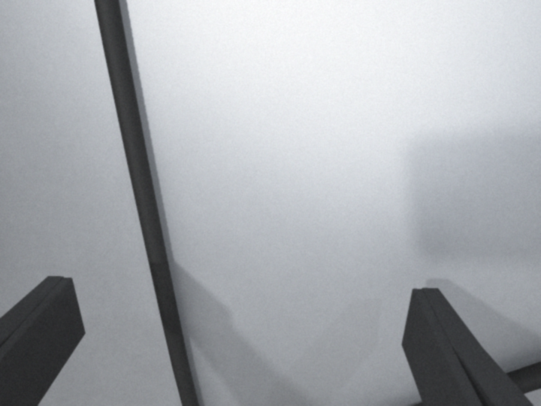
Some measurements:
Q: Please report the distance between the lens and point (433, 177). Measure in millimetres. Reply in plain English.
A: Point (433, 177) sits about 100 mm away.
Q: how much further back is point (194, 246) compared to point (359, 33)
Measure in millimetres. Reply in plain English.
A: About 35 mm.
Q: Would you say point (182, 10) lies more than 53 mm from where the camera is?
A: Yes.
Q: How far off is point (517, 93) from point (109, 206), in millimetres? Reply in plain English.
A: Roughly 121 mm.
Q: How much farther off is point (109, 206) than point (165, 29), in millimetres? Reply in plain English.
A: 26 mm farther.
